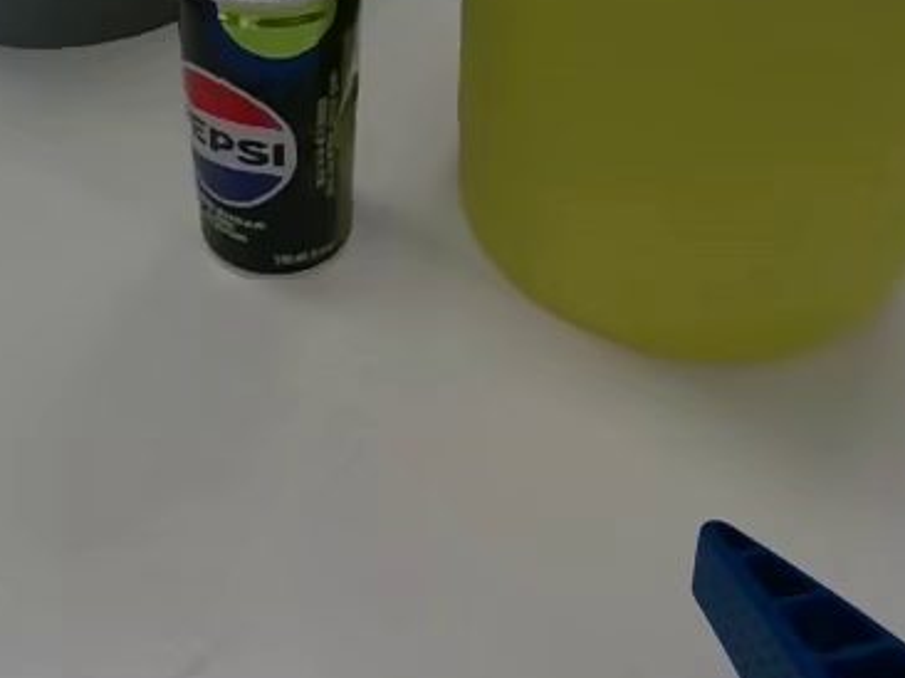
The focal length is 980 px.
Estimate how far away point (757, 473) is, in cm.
27.2
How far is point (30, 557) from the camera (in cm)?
24.6
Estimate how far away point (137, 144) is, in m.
0.365
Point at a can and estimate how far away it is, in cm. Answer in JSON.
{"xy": [265, 23], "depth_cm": 24.8}
